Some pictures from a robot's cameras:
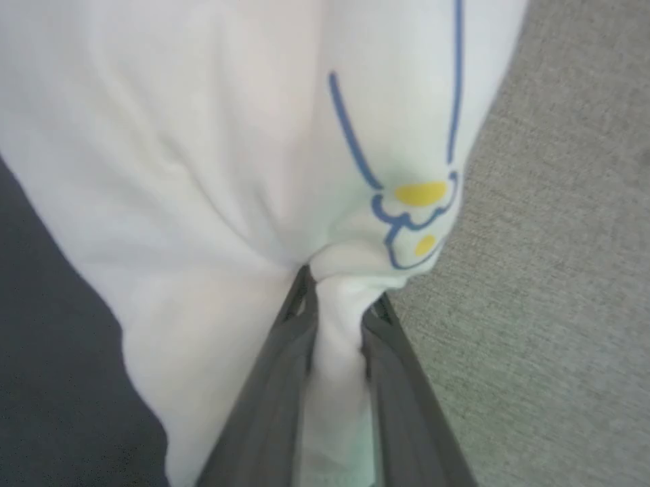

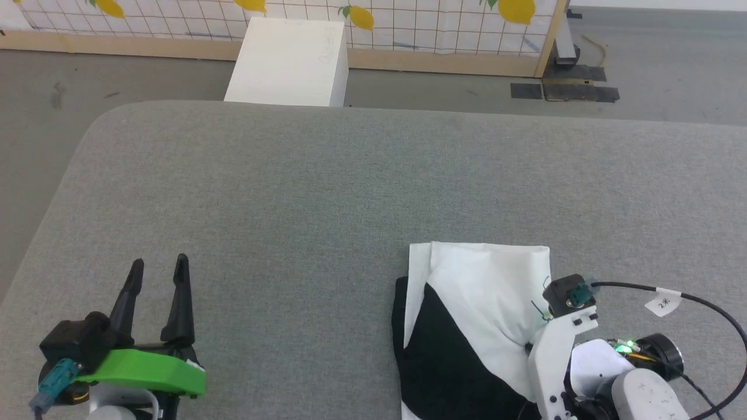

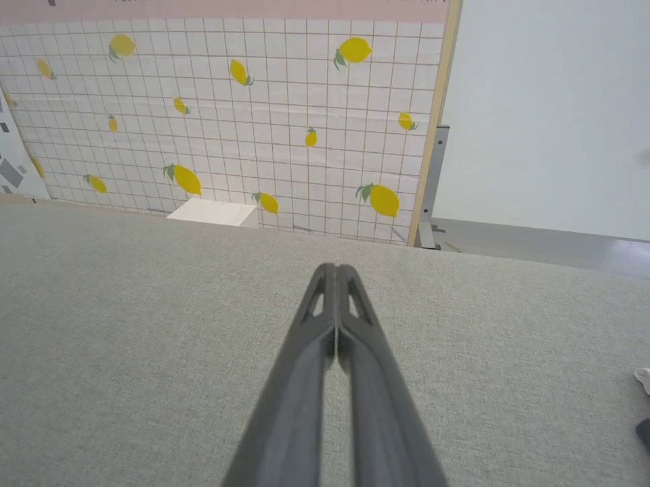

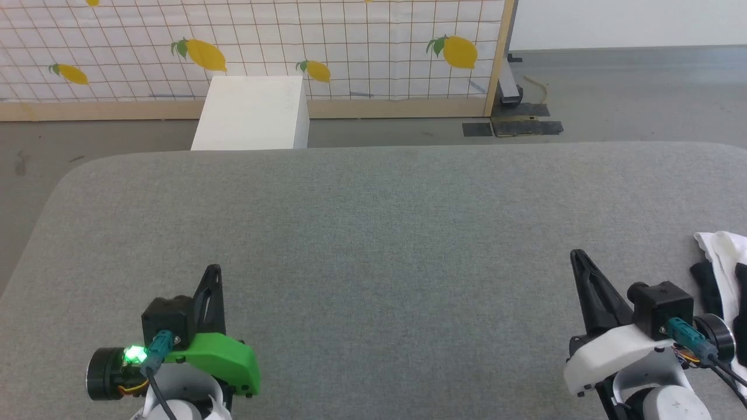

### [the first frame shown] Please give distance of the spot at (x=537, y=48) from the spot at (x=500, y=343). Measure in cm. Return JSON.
{"result_cm": 8.3}

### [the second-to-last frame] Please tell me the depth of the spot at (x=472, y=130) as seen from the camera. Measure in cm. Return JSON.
{"result_cm": 93.1}

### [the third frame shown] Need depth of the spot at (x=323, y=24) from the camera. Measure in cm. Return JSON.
{"result_cm": 72.6}

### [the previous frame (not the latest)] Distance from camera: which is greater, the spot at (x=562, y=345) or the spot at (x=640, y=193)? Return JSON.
{"result": "spot at (x=640, y=193)"}

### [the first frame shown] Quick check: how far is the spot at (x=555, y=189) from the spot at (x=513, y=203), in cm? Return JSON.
{"result_cm": 1.2}

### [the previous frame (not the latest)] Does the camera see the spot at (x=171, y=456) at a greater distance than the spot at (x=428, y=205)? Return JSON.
{"result": false}

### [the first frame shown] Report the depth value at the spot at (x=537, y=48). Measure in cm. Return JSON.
{"result_cm": 9.0}

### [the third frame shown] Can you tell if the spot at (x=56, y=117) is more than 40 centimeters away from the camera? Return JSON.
{"result": true}

